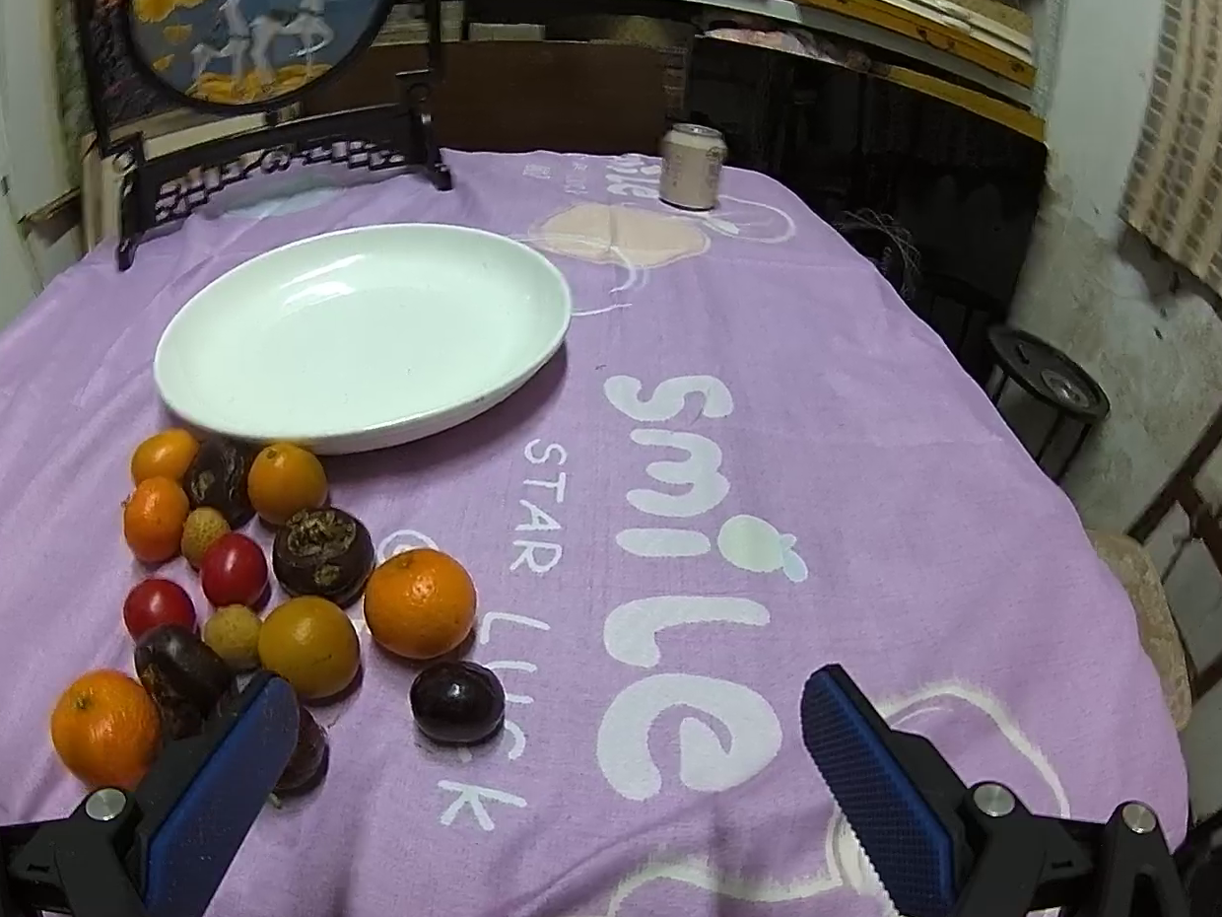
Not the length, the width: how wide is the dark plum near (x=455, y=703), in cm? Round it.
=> 3 centimeters.
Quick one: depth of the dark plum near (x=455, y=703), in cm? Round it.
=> 18 centimeters.
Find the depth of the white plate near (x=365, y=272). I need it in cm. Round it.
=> 42 centimeters.
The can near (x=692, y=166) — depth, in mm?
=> 555 millimeters.
